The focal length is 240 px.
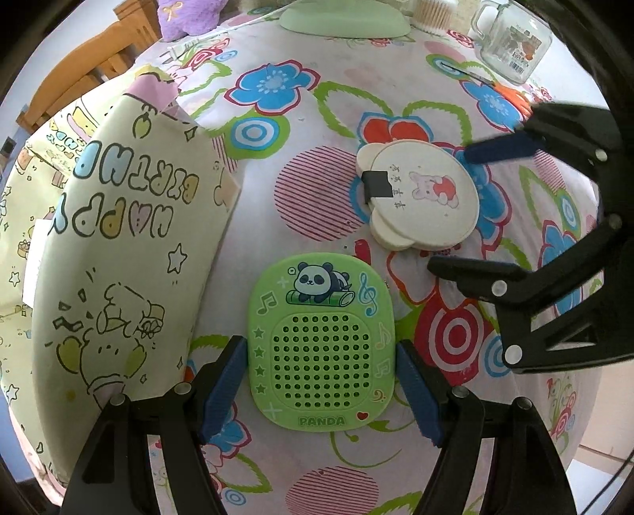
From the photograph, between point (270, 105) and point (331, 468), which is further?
point (270, 105)

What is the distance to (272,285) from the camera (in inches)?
4.68

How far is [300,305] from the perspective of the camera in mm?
117

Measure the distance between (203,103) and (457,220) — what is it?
0.217 meters

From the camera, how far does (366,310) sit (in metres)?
0.115

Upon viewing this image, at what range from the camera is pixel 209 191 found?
97mm

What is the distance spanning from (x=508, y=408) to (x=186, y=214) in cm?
14.6

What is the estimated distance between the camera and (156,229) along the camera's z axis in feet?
0.232

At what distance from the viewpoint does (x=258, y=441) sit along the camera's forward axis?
0.112 meters

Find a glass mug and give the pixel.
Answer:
(511, 43)

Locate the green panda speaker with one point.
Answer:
(321,349)

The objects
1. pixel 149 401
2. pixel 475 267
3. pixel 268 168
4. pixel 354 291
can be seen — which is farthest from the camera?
pixel 268 168

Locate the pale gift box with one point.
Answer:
(131, 246)

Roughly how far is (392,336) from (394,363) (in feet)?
0.044

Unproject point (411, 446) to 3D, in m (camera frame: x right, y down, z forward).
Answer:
(0.053, 0.098, 0.109)

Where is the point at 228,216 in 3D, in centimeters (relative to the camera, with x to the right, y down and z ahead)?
(-5.0, -3.3, 12.4)

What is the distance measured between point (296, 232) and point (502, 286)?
10.5 centimetres

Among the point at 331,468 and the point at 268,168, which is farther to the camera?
the point at 268,168

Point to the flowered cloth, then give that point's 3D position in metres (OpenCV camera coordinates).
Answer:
(317,118), at (-0.002, -0.111, 0.145)

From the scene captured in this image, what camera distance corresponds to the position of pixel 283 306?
0.383 feet

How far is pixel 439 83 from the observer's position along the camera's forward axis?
6.04 inches
